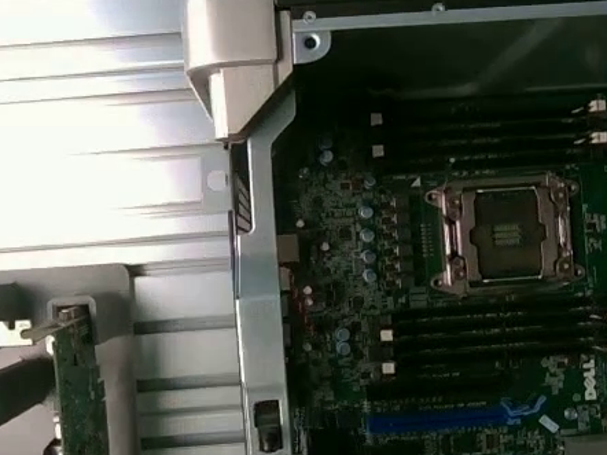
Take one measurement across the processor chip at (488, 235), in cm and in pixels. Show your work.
Real size ≈ 8.7 cm
Endpoints: (441, 239), (571, 229)
Size in pixels = √((571 − 441)² + (239 − 229)²) = 130 px
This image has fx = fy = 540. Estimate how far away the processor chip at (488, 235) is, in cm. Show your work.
Distance = focal length × real size / size in pixels = 540 × 8.7 / 130 = 36.1 cm
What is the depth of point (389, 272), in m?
0.356
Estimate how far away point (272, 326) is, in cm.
20.5
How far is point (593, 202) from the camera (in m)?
0.359
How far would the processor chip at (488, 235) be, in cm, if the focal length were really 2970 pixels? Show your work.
Distance = focal length × real size / size in pixels = 2970 × 8.7 / 130 = 198.8 cm
